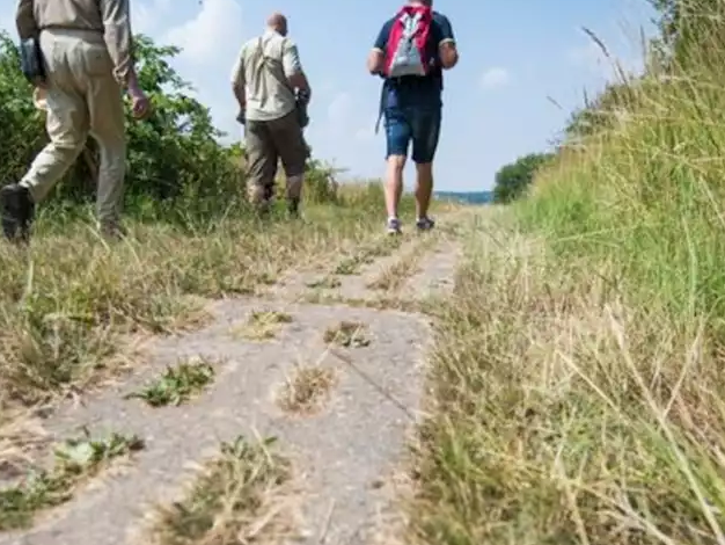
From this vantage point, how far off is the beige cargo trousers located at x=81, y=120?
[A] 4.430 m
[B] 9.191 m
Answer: [A]
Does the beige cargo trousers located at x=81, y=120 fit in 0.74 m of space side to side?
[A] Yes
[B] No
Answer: [A]
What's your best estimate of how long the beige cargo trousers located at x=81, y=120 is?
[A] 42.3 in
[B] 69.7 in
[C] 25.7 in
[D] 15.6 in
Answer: [A]
